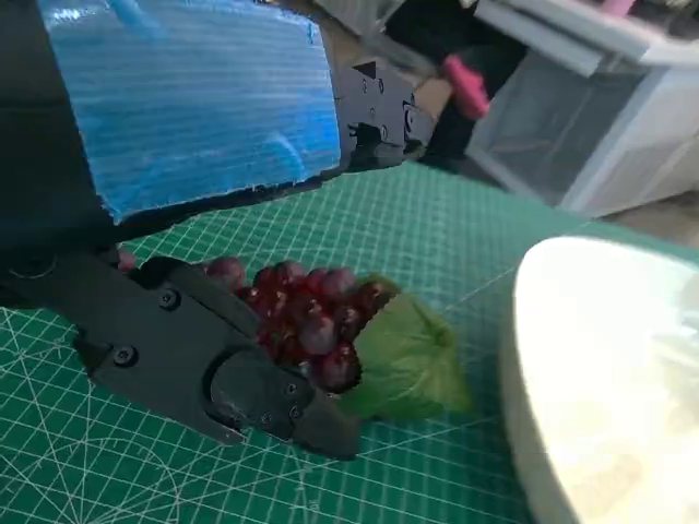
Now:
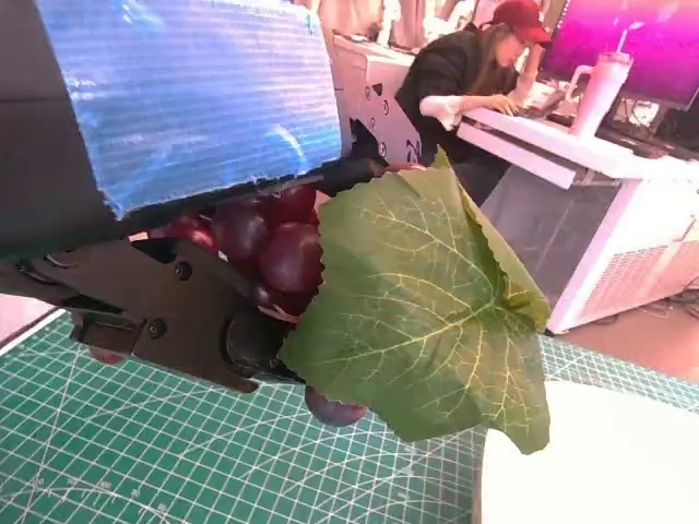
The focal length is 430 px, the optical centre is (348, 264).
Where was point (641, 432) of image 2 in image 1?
[654, 289]
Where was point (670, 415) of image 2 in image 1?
[683, 273]
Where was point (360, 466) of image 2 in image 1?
hidden
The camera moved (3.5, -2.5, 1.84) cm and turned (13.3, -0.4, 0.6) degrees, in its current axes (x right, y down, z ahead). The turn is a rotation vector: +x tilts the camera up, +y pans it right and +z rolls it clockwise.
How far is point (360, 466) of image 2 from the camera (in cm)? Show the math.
Same point in image 1: hidden, so can't triangulate
Depth by eye ≈ 25.3 cm
